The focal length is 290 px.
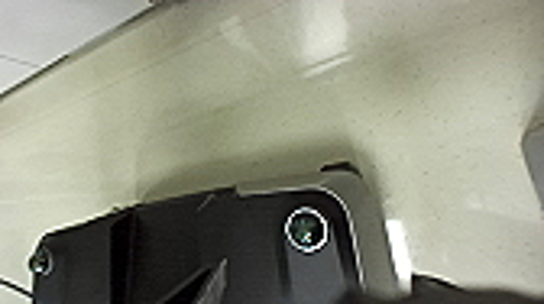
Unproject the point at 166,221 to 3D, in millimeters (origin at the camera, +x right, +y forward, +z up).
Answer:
(-188, 526, -126)

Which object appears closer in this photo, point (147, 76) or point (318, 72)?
point (318, 72)

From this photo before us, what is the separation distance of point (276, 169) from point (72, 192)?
2.432 ft

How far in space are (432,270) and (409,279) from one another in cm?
4.6

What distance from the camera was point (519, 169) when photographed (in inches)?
20.16

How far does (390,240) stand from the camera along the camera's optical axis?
578 mm

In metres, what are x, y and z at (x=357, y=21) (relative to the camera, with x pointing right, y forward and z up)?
(0.192, 0.650, 0.292)

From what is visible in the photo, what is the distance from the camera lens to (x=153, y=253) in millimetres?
522

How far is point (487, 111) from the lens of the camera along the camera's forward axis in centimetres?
54.6

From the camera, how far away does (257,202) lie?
398 millimetres

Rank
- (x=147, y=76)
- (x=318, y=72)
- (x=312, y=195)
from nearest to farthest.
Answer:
(x=312, y=195), (x=318, y=72), (x=147, y=76)

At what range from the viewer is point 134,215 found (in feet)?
1.854

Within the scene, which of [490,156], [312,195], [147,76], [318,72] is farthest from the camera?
[147,76]

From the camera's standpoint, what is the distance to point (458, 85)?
0.570 metres

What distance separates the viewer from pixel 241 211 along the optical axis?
409 mm

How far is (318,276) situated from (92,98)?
3.135ft

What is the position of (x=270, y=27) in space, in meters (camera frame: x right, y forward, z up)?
(-0.003, 0.728, 0.311)

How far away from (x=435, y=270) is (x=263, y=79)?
1.798ft

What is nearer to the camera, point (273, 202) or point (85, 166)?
point (273, 202)

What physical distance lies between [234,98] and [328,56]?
0.254 metres

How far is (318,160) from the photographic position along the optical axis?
0.657 m

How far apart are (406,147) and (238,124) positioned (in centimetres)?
39.5

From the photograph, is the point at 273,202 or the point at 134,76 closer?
the point at 273,202
